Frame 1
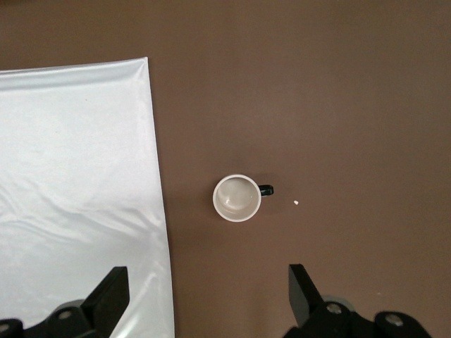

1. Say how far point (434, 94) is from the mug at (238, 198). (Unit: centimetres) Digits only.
49.6
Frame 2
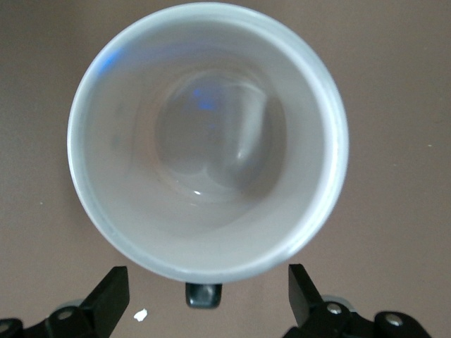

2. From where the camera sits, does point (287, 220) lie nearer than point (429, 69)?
Yes
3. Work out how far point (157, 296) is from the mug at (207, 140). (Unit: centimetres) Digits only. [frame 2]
11.8
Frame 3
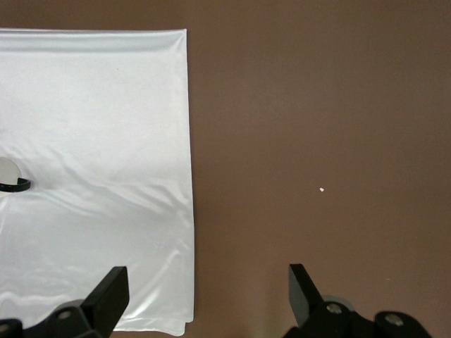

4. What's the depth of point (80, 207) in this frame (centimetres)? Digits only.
61.9
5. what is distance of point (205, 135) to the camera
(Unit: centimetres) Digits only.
60.9
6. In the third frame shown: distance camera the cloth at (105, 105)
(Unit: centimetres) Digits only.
58.9
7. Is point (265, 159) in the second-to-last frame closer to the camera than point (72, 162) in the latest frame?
Yes
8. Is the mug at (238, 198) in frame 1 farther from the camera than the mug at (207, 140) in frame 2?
Yes
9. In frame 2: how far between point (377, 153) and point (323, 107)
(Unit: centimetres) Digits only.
10.8
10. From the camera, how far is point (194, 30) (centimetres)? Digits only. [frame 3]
57.5
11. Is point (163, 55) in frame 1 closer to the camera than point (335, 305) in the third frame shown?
No
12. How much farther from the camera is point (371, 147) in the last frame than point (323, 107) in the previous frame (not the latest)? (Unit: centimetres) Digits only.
53.1
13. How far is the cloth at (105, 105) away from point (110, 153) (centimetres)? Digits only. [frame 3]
10.4
